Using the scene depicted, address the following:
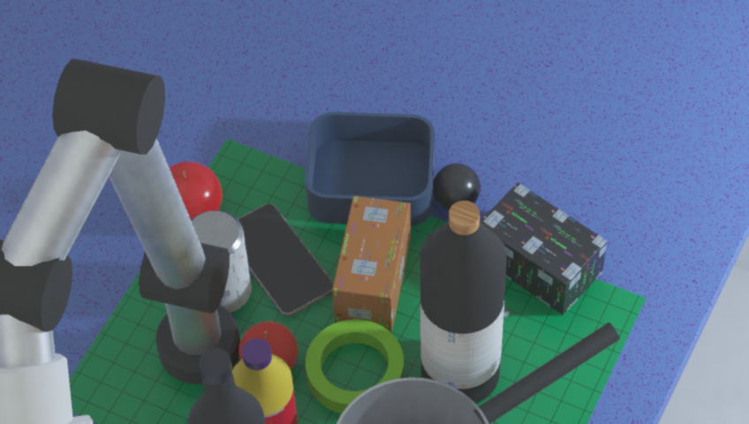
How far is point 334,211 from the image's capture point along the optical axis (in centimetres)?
216.2

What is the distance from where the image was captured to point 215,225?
2038mm

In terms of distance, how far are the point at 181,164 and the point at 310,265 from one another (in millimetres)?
192

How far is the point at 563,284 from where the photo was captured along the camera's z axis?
2.05m

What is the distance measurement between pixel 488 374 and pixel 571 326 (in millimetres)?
142

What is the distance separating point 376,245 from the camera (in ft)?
6.82

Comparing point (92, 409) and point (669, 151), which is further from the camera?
point (669, 151)

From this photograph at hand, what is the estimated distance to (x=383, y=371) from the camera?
6.782 feet

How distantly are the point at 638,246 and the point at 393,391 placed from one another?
377mm

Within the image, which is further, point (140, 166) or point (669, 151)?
point (669, 151)

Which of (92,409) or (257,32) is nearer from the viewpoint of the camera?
(92,409)

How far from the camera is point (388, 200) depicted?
213.6 cm

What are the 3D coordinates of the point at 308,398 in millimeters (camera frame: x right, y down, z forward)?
(-73, 207, 2050)

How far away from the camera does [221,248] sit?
1.94m

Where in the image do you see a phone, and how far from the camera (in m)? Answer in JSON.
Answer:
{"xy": [283, 261], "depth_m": 2.145}

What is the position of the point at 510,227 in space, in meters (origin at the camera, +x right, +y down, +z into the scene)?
(0.155, 0.018, 2.094)

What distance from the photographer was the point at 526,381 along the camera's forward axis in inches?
76.18

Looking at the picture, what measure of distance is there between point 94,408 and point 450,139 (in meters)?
0.55
